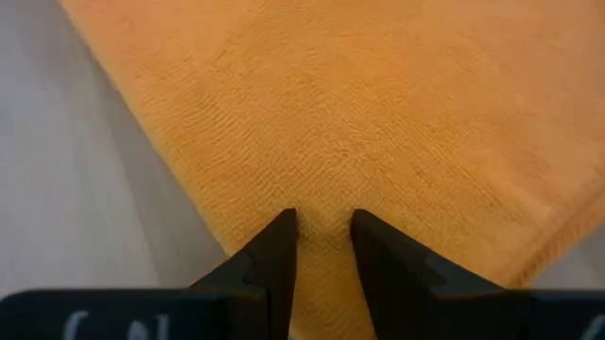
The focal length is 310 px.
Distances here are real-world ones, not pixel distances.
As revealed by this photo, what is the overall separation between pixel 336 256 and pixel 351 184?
2.6 cm

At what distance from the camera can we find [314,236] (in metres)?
0.108

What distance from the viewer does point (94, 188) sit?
0.382 ft

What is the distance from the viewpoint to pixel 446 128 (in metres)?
0.114

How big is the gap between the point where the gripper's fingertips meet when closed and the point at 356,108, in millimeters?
43

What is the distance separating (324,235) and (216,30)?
0.091 meters

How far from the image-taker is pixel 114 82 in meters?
0.121

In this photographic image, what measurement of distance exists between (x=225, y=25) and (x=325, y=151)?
6.7 cm

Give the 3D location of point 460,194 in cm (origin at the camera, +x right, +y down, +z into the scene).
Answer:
(5.6, 0.8, 10.8)

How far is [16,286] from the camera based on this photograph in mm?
110

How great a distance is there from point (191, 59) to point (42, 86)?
0.064 metres

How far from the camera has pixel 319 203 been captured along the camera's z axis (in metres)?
0.109

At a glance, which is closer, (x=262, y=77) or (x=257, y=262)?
(x=257, y=262)

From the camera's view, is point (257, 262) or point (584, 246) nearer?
point (257, 262)

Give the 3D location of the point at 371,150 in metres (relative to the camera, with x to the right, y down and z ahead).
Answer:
(0.025, -0.007, 0.112)

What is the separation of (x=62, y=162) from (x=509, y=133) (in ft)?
0.560

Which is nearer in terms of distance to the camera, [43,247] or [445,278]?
[445,278]

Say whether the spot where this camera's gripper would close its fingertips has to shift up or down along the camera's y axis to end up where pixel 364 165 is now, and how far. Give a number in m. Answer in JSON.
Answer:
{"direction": "up", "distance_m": 0.020}

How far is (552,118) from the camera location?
0.375 ft

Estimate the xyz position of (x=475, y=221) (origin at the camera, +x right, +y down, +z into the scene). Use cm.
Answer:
(6.0, 1.8, 10.7)

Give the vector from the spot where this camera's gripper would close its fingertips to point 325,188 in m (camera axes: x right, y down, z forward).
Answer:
(-0.002, -0.012, 0.001)

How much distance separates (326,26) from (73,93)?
107mm

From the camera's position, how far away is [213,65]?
0.120 meters

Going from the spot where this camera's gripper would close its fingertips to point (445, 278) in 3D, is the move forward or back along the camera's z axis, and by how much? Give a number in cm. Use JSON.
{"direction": "back", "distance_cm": 4.8}

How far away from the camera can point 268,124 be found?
0.115 meters
